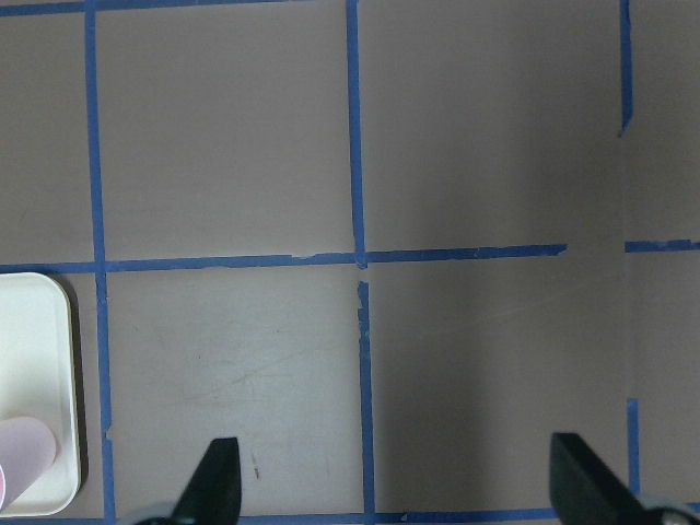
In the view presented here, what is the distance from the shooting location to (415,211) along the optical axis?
46.3 centimetres

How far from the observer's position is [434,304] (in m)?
0.464

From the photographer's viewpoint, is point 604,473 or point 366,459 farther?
point 366,459

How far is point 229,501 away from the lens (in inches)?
5.27

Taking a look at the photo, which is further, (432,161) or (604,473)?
(432,161)

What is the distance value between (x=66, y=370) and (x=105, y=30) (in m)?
0.316

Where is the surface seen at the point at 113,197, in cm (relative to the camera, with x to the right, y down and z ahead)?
(-22.2, -6.2, 46.9)

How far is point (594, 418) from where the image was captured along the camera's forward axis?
46.3 cm

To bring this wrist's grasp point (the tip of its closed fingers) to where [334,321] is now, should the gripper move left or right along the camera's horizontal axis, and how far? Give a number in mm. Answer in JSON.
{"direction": "left", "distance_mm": 30}

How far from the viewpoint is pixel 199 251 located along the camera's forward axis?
468 millimetres

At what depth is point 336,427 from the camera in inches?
18.42

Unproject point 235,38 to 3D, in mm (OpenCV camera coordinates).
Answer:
(-107, -207, 464)

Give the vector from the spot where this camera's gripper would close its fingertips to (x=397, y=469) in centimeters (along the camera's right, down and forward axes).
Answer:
(2.9, 13.2, 30.7)

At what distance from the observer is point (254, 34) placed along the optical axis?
1.520 feet

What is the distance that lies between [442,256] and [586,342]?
153mm

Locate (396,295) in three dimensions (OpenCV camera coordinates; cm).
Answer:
(4.0, 2.9, 46.4)

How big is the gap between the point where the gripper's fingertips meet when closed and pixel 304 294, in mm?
313

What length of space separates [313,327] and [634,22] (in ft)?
1.317

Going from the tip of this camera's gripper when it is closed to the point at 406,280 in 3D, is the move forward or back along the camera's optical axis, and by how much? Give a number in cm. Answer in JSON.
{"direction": "forward", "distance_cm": 30.4}

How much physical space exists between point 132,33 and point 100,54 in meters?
0.036

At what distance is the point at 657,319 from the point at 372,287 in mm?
261

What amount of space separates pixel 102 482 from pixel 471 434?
0.347 metres

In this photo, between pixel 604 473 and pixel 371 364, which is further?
pixel 371 364

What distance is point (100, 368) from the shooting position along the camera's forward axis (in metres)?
0.472

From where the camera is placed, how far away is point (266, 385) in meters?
0.469
